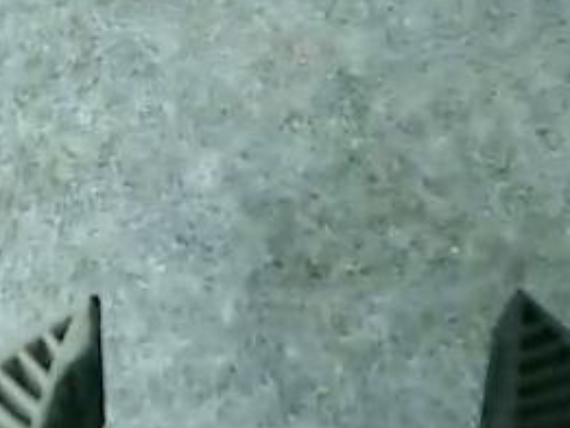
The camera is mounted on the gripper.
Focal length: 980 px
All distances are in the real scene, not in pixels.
[request] Say how far the point at 464,232 is from the point at 346,391. Reply in plain English.
[reply] Straight line: 4.1 cm.
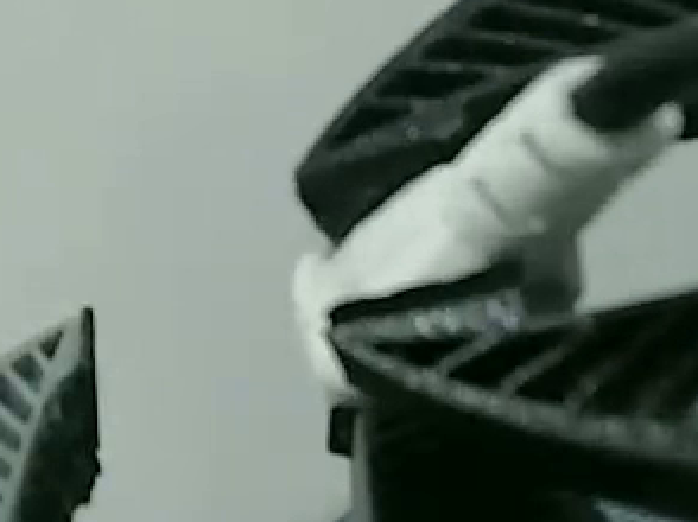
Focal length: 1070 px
[request] Say how far the held plug at 473,202 is from the point at 402,392. Reply in plain English.
[reply] Straight line: 1.7 cm.
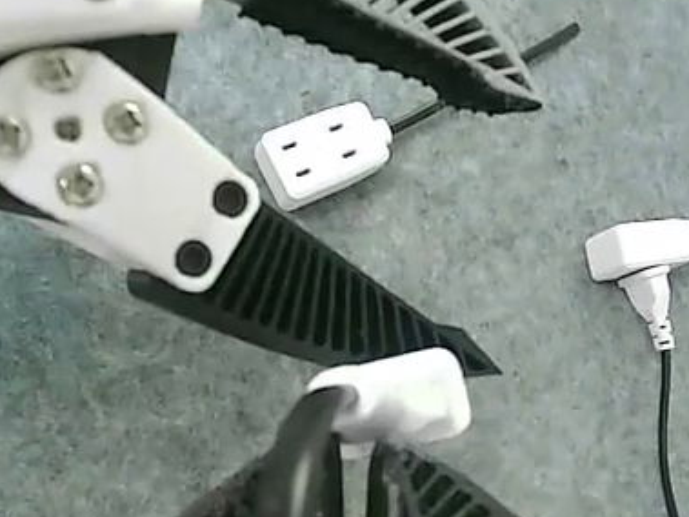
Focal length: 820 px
[request] Say how far the point at 315,19 is from the socket at 324,152. Reply in plain English.
[reply] Straight line: 19.1 cm.
